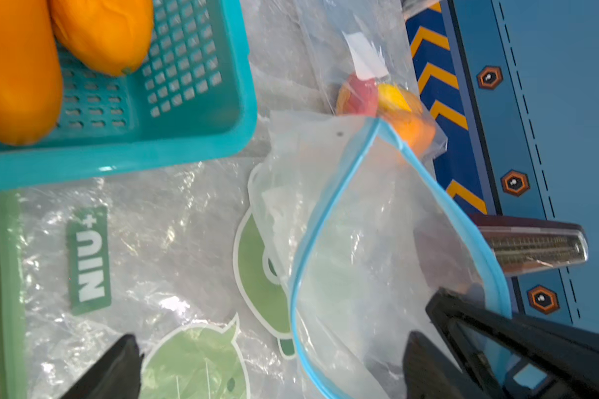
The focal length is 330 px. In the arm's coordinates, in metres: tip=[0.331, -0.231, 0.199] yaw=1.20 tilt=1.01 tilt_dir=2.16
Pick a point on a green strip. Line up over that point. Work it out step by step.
Green strip: at (14, 383)
Where the gripper would land: (92, 306)
Gap right in the picture ~ -0.037 m
Gap up in the picture ~ -0.038 m
Picture right, in the arm's axes = (cos(yaw), sin(yaw)) = (cos(1.20), sin(1.20)) = (0.362, 0.932)
Picture up, in the arm's axes = (-sin(yaw), cos(yaw)) = (-0.932, 0.362)
Move = gap right * picture right + gap up * picture up = -0.037 * (0.362, 0.932) + (-0.038) * (-0.932, 0.362) = (0.022, -0.048) m
Target = tip + move = (0.331, -0.231) + (0.022, -0.048) = (0.353, -0.279) m
Distance to move = sqrt(0.022**2 + (-0.048)**2) = 0.053 m
Lined up already (within 0.02 m)? 0.053 >= 0.02, so no
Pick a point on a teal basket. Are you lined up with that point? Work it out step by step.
Teal basket: at (174, 114)
Where the gripper would land: (92, 306)
Gap right in the picture ~ 0.027 m
Gap up in the picture ~ 0.127 m
Picture right, in the arm's axes = (cos(yaw), sin(yaw)) = (cos(1.20), sin(1.20)) = (0.362, 0.932)
Picture up, in the arm's axes = (-sin(yaw), cos(yaw)) = (-0.932, 0.362)
Move = gap right * picture right + gap up * picture up = 0.027 * (0.362, 0.932) + 0.127 * (-0.932, 0.362) = (-0.109, 0.071) m
Target = tip + move = (0.331, -0.231) + (-0.109, 0.071) = (0.222, -0.160) m
Distance to move = sqrt((-0.109)**2 + 0.071**2) = 0.130 m
Lined up (within 0.02 m)? 0.130 >= 0.02, so no
